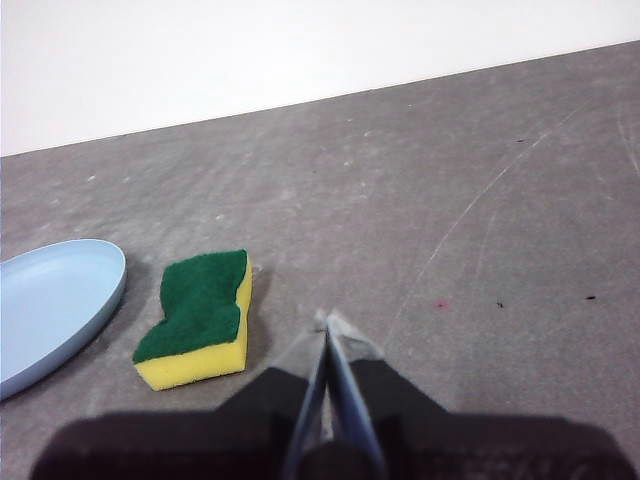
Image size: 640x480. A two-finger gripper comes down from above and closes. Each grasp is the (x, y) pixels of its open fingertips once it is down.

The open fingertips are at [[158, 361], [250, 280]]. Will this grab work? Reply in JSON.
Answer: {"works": false, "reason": "too_narrow"}

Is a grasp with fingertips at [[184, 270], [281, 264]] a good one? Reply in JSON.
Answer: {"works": false, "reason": "slips"}

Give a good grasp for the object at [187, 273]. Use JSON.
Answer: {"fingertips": [[159, 315], [263, 320]]}

